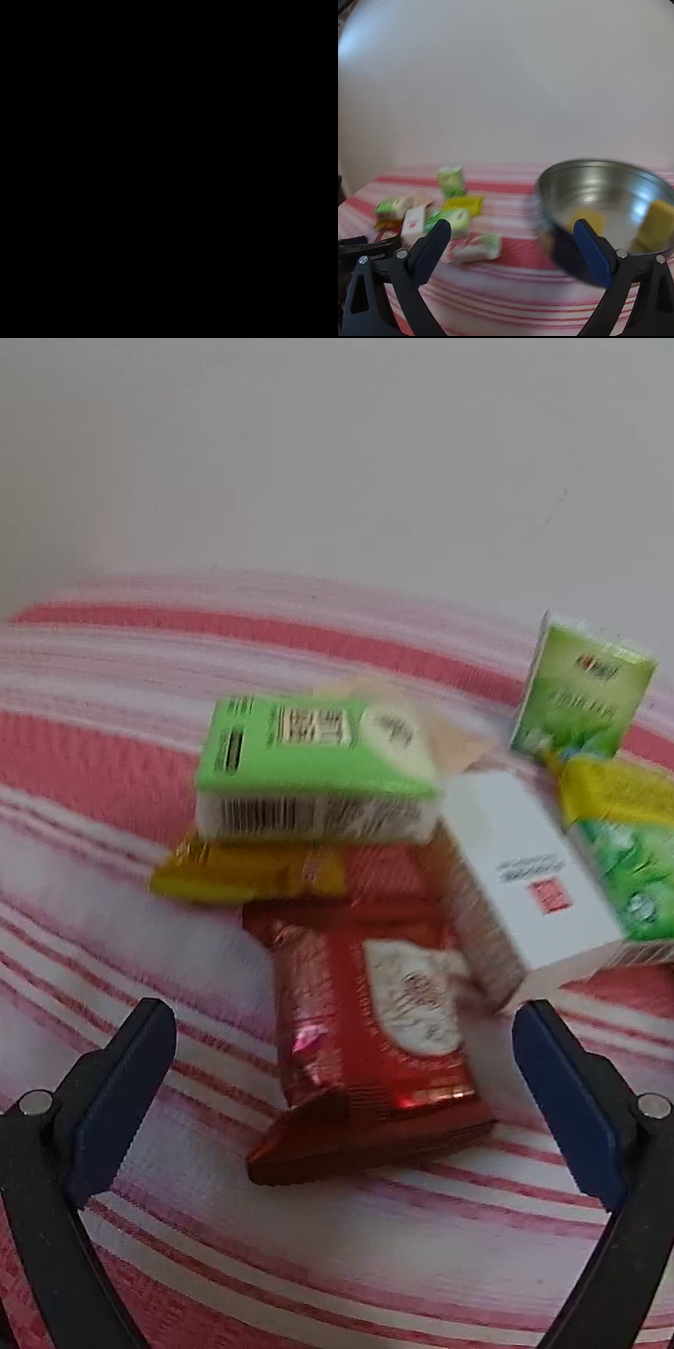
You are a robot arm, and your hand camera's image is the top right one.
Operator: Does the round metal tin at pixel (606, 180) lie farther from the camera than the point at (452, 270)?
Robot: Yes.
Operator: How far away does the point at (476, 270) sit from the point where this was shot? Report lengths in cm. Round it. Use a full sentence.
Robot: The camera sees the point at (476, 270) at a depth of 17 centimeters.
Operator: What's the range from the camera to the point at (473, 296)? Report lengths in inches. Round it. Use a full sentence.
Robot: The camera is separated from the point at (473, 296) by 5 inches.
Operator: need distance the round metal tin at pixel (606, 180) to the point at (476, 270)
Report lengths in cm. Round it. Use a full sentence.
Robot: Measured in 3D, the distance from the round metal tin at pixel (606, 180) to the point at (476, 270) is 29 centimeters.
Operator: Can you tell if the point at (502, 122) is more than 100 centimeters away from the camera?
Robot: No.
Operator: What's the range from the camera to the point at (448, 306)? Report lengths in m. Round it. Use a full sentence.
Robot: From the viewpoint of this photo, the point at (448, 306) is 0.12 meters away.
